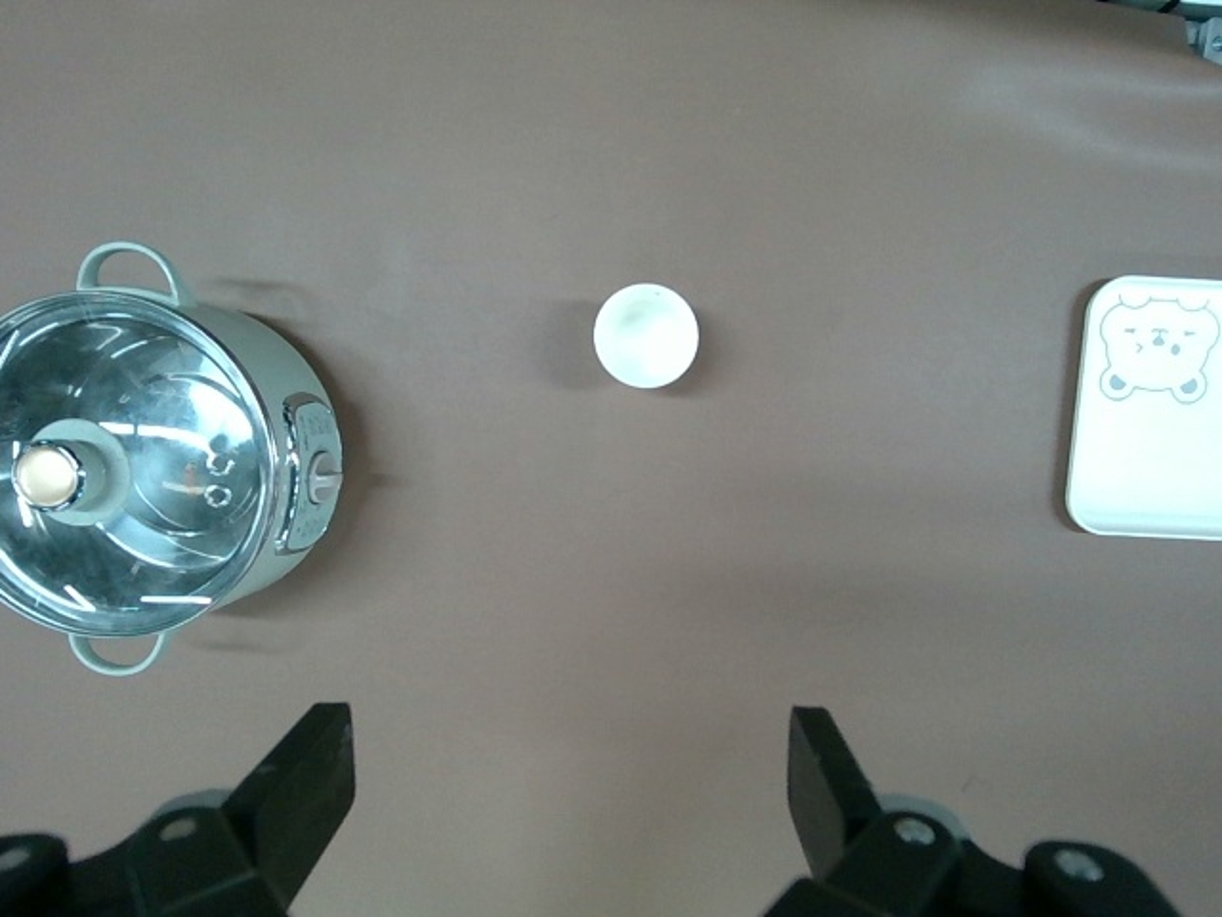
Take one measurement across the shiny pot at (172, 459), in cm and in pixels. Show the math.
Physical size ≈ 24.4 cm
Edge pixels: (24, 306), (240, 596)
Size in pixels = √((240 − 24)² + (596 − 306)²) = 362 px
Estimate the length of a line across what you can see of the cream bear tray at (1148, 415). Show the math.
Physical size ≈ 22.3 cm
Edge pixels: (1144, 277), (1144, 535)
Size in pixels = 535 − 277 = 258 px
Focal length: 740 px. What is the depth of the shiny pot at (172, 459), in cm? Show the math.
Depth = focal length × physical size ÷ size in pixels = 740 × 24.4 ÷ 362 = 49.9 cm
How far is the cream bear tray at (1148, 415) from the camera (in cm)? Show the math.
Depth = focal length × physical size ÷ size in pixels = 740 × 22.3 ÷ 258 = 64.0 cm
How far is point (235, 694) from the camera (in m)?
0.66
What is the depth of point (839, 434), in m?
0.64
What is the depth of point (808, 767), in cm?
13.3
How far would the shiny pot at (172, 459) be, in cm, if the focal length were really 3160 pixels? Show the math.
Depth = focal length × physical size ÷ size in pixels = 3160 × 24.4 ÷ 362 = 213.0 cm
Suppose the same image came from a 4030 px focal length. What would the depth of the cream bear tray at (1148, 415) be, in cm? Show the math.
Depth = focal length × physical size ÷ size in pixels = 4030 × 22.3 ÷ 258 = 348.3 cm
